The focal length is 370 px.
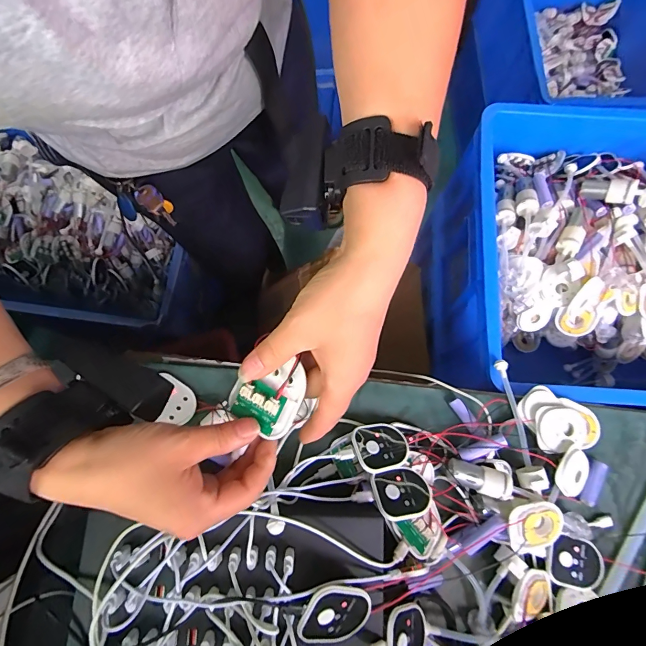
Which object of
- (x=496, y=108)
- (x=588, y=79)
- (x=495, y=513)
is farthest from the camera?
(x=588, y=79)

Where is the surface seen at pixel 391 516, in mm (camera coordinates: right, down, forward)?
(62, 176, 340)

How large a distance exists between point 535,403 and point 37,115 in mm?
492

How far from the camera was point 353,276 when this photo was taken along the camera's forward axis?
208mm

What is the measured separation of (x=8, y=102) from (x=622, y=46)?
1532 mm

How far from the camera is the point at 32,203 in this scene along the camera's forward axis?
79.6cm

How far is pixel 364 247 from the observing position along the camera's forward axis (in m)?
0.208

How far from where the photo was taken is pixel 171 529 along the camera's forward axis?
207 mm

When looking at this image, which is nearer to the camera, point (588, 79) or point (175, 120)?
point (175, 120)

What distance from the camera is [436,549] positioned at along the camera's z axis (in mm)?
362

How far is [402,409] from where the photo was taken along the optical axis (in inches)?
17.08

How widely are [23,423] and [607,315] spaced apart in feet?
2.234

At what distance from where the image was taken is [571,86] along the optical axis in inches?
42.85

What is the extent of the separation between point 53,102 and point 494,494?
0.455 meters

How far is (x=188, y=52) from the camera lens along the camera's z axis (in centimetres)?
19.6

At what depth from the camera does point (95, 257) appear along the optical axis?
2.575ft

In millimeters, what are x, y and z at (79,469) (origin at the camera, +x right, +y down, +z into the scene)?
(-130, 78, 199)

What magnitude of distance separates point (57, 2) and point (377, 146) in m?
0.152

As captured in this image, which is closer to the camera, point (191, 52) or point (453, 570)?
point (191, 52)

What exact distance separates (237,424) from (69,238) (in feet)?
2.527

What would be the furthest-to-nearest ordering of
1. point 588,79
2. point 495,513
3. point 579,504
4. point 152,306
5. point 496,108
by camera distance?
point 588,79 → point 152,306 → point 496,108 → point 579,504 → point 495,513

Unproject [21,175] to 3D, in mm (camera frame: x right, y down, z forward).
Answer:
(-634, -311, 787)

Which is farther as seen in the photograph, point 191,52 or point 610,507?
point 610,507
